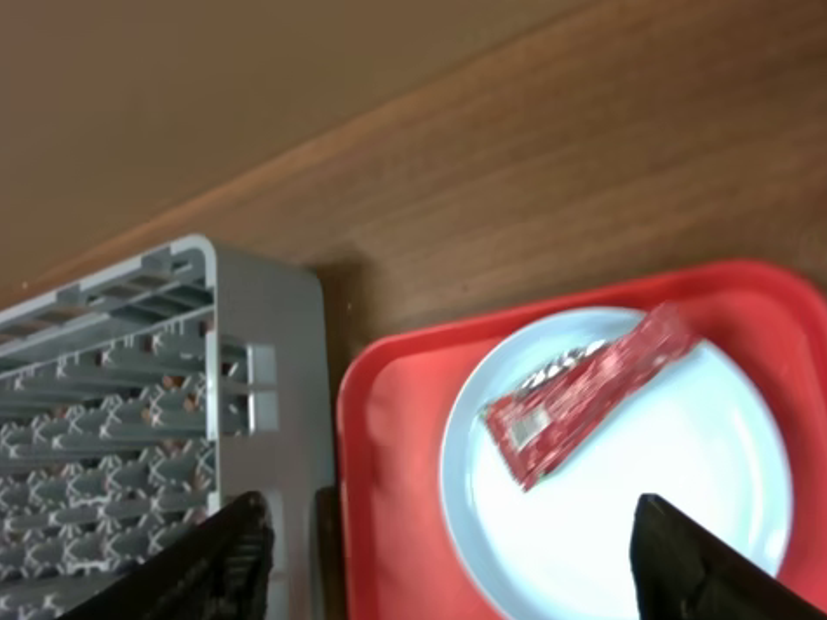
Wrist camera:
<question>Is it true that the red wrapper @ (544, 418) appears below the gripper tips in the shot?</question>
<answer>no</answer>
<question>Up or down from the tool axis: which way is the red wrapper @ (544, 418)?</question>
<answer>down</answer>
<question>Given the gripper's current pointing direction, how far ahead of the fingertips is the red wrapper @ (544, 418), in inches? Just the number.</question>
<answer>7.7</answer>
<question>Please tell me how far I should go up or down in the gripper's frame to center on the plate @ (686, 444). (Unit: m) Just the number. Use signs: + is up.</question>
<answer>-0.119</answer>
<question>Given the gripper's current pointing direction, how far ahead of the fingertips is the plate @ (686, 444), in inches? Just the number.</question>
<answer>6.9</answer>
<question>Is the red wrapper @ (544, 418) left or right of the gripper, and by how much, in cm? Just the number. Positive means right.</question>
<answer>+5.2</answer>
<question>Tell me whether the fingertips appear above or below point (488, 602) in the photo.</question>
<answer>above</answer>
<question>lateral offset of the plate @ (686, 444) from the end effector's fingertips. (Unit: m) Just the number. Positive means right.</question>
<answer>+0.125</answer>
